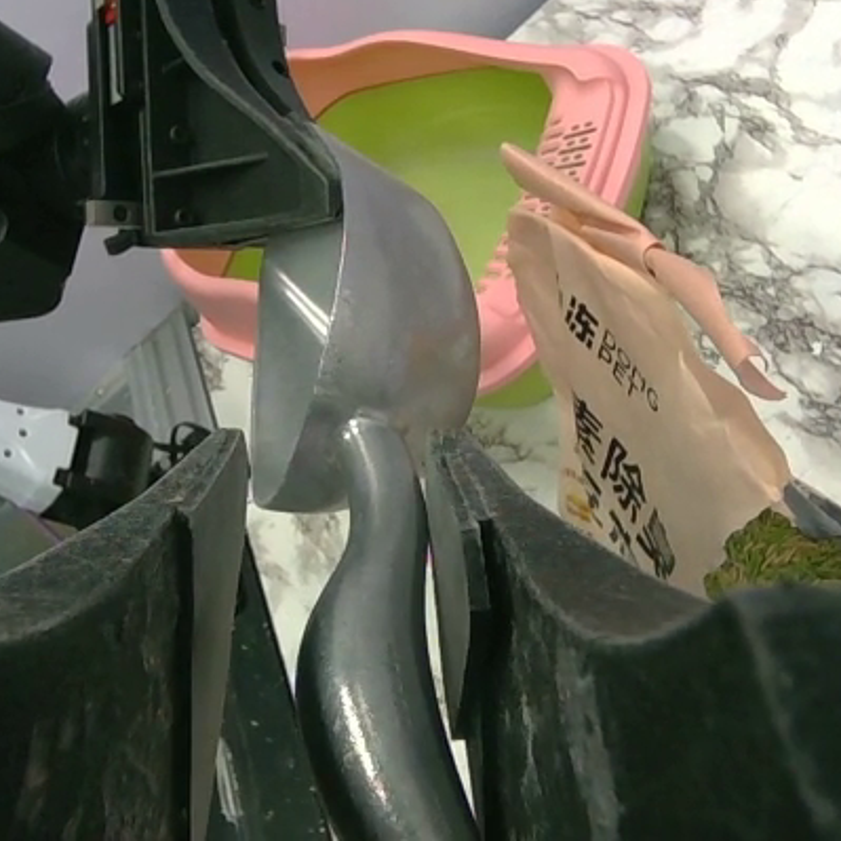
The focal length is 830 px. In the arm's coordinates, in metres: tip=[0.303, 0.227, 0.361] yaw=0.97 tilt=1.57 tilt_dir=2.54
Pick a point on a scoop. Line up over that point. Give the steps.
Scoop: at (367, 319)
Going straight down, the gripper lands at: (796, 777)
Gap right in the picture ≈ -0.024 m
Gap up in the picture ≈ 0.072 m
Picture right, in the arm's axes = (cos(yaw), sin(yaw)) = (cos(0.97), sin(0.97)) = (0.565, 0.825)
Picture up, in the arm's axes = (-sin(yaw), cos(yaw)) = (-0.825, 0.565)
Move = gap right × picture right + gap up × picture up = -0.024 × (0.565, 0.825) + 0.072 × (-0.825, 0.565) = (-0.073, 0.021) m
Target = tip + move = (0.303, 0.227) + (-0.073, 0.021) = (0.230, 0.248) m
Distance to move = √((-0.073)² + 0.021²) = 0.076 m
Already lined up (within 0.02 m)? 0.076 ≥ 0.02, so no
